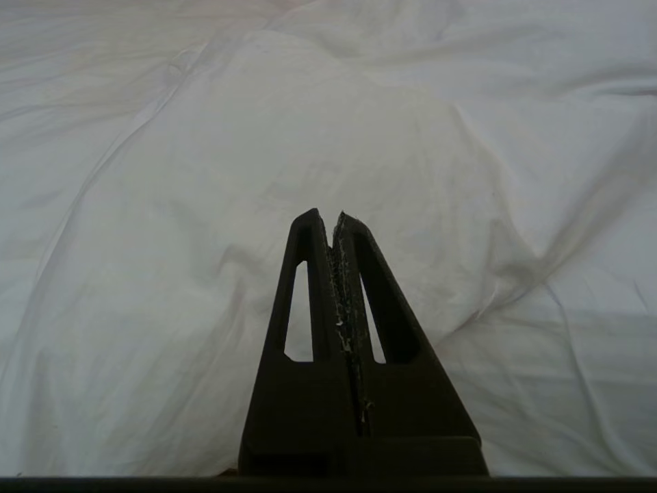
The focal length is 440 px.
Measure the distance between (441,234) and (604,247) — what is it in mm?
172

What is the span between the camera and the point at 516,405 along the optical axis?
1.221ft

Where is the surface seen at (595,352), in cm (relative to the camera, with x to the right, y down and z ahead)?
(20.4, 8.1, 35.2)

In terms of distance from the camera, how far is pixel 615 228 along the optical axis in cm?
37.4

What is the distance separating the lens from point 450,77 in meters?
0.392

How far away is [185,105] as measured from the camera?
1.021 ft

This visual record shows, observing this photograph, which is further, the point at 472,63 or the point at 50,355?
the point at 472,63

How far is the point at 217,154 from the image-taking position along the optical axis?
0.283 meters

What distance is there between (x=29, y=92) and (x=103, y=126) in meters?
0.205

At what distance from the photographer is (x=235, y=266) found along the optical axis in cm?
25.2

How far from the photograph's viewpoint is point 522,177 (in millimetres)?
309

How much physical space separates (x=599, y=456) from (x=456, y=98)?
336 mm

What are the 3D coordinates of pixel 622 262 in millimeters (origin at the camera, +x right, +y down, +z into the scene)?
(230, 13, 361)

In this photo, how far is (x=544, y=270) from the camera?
32.5 cm

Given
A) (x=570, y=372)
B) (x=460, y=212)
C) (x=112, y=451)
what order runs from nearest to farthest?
(x=112, y=451) → (x=460, y=212) → (x=570, y=372)

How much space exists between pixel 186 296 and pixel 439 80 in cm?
28.3

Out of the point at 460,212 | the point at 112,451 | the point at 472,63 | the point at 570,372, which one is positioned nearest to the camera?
the point at 112,451

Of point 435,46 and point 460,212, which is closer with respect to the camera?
point 460,212

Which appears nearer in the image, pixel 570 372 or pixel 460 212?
pixel 460 212

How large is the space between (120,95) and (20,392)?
379 millimetres

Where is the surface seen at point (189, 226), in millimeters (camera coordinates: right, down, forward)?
(-84, -12, 261)

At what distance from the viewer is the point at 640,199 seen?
39.5cm

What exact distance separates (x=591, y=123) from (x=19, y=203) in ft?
1.527
